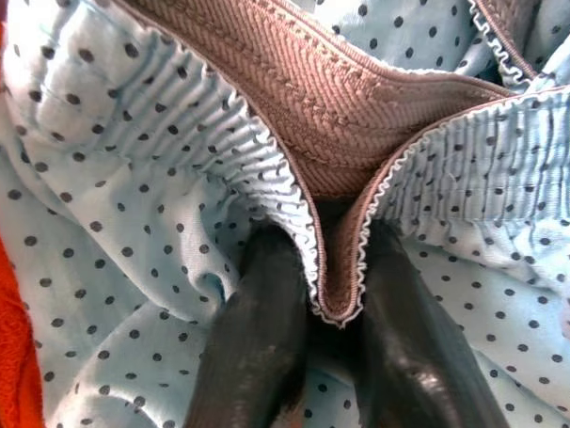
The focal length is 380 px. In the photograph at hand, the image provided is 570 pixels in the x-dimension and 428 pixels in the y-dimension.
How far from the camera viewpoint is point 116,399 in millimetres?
73

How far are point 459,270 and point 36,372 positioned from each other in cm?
9.6

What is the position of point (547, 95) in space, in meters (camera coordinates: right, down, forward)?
(0.049, -0.022, 0.070)

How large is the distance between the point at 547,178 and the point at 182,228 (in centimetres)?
8.0

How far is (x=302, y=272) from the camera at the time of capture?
0.215 feet

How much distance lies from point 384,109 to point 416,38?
25 millimetres

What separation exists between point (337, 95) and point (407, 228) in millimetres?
39

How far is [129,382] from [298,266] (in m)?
0.039

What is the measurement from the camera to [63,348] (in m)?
0.072

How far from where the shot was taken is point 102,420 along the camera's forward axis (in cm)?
7.2

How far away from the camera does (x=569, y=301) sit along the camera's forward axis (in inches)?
3.20

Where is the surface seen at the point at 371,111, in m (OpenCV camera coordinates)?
(0.016, -0.020, 0.073)

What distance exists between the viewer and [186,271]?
0.237 ft

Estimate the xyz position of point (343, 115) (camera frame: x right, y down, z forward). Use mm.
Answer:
(11, -19, 73)

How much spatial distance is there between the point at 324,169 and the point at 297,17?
1.07 inches

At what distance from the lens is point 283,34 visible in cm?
6.6

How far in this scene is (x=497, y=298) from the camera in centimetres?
9.4

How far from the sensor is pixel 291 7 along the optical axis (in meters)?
0.064
